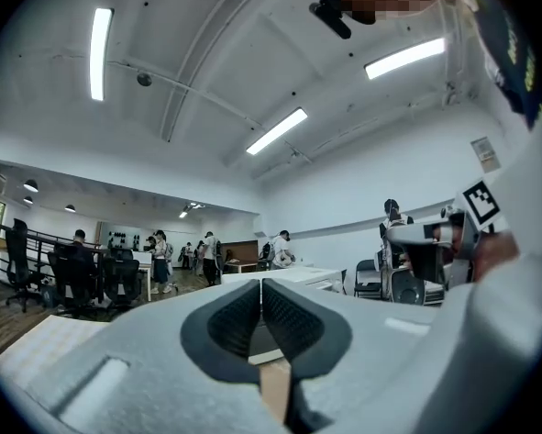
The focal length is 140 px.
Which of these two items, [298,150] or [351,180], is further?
[298,150]

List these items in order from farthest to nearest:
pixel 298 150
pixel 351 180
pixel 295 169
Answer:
1. pixel 295 169
2. pixel 298 150
3. pixel 351 180

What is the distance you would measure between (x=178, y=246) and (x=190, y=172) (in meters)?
3.809

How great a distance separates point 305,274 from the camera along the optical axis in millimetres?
505

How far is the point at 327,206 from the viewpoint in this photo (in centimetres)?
278.5

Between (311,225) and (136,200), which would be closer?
(311,225)

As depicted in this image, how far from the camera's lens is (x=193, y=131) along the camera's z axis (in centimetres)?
233.2

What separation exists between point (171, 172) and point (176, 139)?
75.4cm

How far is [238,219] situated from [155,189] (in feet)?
10.302

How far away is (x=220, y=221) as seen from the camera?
552.5cm

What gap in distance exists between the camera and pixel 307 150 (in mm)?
2757

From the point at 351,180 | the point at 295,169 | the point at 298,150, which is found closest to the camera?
the point at 351,180

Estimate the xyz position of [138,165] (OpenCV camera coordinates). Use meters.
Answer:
(-2.509, -0.966, 1.861)

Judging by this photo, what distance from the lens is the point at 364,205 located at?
7.442 ft

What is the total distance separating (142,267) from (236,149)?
10.956 ft

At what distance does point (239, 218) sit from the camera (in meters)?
4.972

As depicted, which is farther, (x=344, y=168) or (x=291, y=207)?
(x=291, y=207)

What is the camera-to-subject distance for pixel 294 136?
2.623m

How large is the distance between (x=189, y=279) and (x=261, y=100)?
559.3 cm

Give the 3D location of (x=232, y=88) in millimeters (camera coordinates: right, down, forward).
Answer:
(-578, -2020, 1626)

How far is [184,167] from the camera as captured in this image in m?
2.577

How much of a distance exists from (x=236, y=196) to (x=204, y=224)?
9.868ft

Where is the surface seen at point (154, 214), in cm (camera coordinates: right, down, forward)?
(-467.1, -8.0, 449.8)
